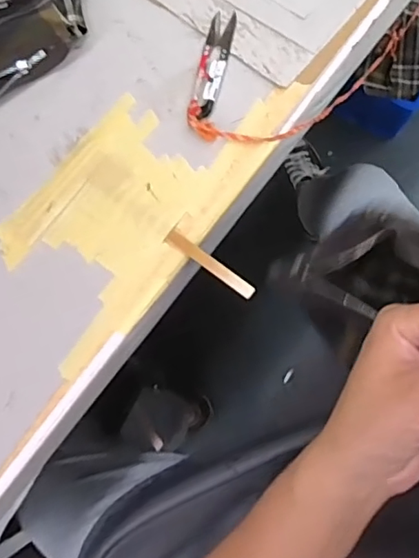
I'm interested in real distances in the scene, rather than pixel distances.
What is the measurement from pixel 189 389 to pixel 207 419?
0.064m

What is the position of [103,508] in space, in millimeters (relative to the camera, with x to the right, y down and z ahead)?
(-105, 231, 645)

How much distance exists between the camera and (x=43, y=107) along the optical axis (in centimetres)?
45.4

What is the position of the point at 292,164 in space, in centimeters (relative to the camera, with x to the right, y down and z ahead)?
(18.0, -24.8, 109.7)

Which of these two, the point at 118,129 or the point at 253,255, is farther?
the point at 253,255

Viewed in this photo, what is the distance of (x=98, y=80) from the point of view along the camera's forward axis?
448mm

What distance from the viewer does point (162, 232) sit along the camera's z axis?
0.420 metres

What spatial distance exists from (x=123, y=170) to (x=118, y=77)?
8.6cm

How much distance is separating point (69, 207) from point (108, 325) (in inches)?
3.86

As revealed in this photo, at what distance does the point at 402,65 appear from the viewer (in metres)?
0.849

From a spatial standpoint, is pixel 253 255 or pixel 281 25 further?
pixel 253 255

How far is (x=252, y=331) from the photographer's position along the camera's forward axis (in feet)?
3.588

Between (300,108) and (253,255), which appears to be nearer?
(300,108)

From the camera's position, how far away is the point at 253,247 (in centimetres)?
106.2

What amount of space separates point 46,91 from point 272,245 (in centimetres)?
67.8

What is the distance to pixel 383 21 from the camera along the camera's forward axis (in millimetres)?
425

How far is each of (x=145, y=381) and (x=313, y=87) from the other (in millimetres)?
457

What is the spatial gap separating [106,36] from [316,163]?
71.3 centimetres

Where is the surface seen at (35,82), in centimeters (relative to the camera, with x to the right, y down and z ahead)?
(-14.9, -17.2, 45.3)

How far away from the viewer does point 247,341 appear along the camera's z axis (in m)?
1.094

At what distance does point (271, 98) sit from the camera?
422 mm
